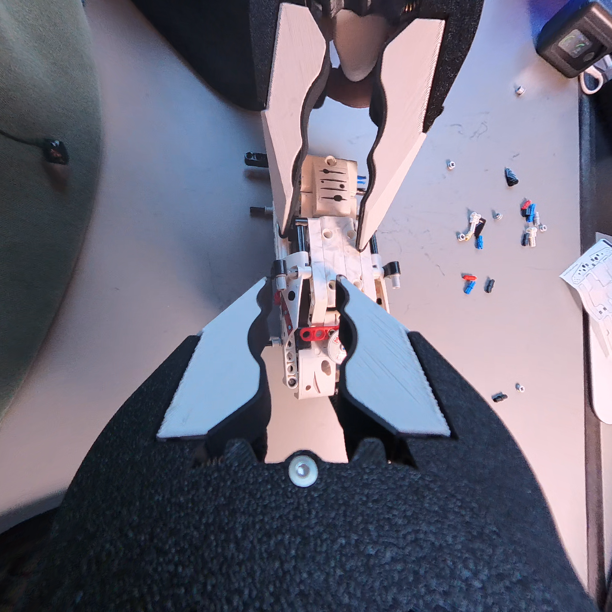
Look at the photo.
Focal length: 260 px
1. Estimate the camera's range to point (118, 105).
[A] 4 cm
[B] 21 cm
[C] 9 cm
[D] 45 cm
[B]
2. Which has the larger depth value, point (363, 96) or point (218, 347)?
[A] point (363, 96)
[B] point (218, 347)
[A]
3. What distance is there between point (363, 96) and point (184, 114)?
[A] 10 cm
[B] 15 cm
[B]
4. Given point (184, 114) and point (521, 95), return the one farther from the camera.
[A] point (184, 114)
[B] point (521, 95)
[B]
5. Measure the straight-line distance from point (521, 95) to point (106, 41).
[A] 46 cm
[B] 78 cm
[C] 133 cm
[A]
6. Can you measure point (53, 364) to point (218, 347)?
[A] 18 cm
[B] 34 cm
[A]
